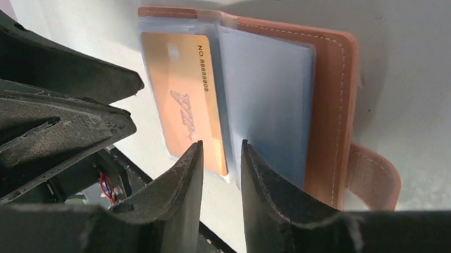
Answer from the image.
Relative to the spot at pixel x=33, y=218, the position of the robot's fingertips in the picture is higher.
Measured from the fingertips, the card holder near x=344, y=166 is 6 cm away.
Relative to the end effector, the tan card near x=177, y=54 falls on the left.
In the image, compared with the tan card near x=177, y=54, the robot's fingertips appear lower.
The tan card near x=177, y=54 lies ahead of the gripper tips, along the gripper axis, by 5 cm.
